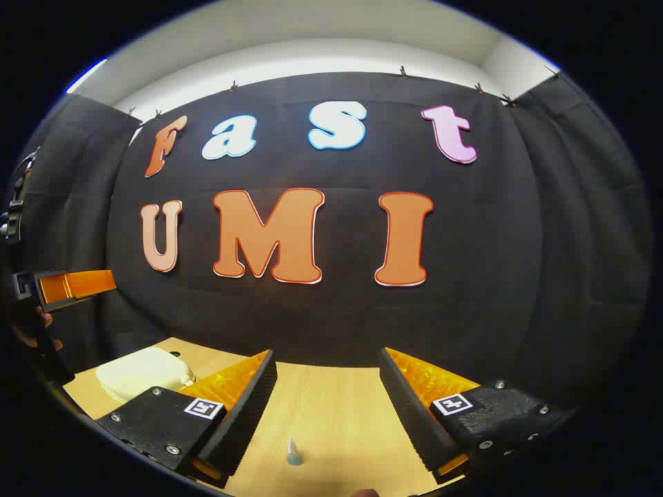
The 3D distance between the spot at pixel (481, 226) and the table located at (333, 408) comes to 710 millimetres.
Measured from the camera, the spot at pixel (416, 232) is 583 millimetres away.
Comparing the spot at pixel (322, 179) and the table located at (333, 408), the smaller distance from the camera belongs to the table located at (333, 408).
Taking depth into account, the spot at pixel (363, 266) and the spot at pixel (168, 137) are 1022 millimetres apart.
In camera coordinates, the spot at pixel (351, 193) has a depth of 602 millimetres.
